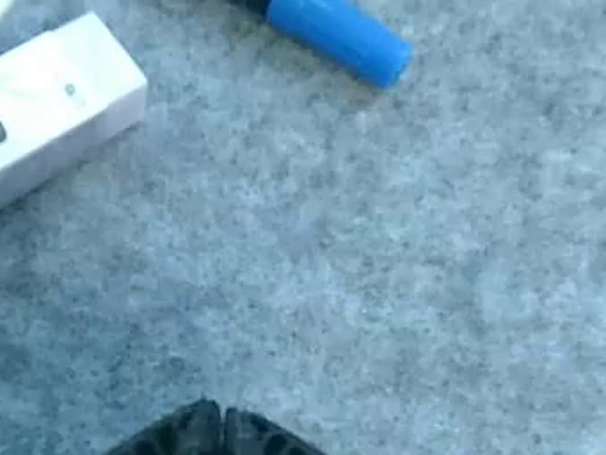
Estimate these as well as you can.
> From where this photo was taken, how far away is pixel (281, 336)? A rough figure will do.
14 centimetres
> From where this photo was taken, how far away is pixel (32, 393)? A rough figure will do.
13 centimetres
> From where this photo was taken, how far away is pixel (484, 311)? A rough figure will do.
14 centimetres
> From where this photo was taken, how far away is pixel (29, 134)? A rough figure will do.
12 centimetres
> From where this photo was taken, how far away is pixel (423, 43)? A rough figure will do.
15 centimetres
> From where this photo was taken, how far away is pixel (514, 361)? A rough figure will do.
14 centimetres
